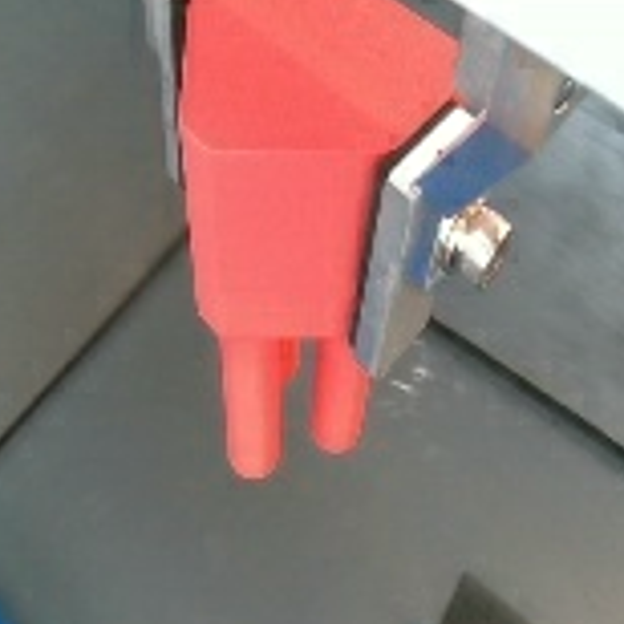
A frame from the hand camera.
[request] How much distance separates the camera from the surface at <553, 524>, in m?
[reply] around 0.361 m
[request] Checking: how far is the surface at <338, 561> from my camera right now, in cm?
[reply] around 34.4 cm
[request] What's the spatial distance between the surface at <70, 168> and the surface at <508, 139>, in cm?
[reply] around 34.8 cm
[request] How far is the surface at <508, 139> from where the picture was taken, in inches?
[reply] around 4.1 in
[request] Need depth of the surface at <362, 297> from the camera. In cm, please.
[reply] around 14.6 cm
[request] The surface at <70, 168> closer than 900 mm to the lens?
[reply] yep
